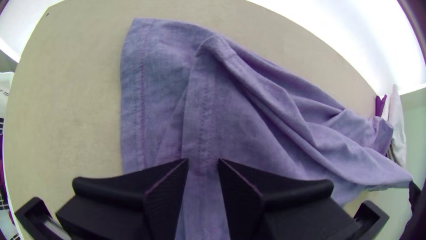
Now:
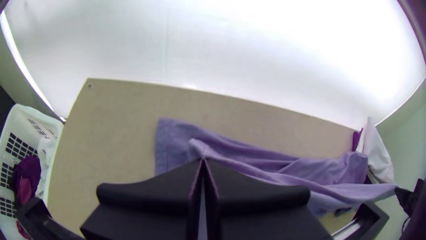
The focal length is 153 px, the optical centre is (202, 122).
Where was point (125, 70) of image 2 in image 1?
out of view
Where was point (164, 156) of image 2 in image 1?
[137, 81]
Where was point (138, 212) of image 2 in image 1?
on the gripper
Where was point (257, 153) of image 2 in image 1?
[303, 87]
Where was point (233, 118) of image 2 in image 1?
[261, 28]
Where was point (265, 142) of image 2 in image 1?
[308, 74]
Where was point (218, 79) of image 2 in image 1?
out of view
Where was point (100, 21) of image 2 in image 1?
out of view
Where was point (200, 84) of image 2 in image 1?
out of view
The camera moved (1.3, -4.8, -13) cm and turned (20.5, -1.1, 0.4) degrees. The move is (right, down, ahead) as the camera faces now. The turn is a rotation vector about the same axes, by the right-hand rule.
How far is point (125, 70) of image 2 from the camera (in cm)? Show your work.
Same point in image 1: out of view, so can't triangulate
Depth ≈ 33.4 cm
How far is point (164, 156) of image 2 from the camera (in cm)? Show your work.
Same point in image 1: (137, 81)
Lens distortion: too large to triangulate
Depth ≈ 25.0 cm
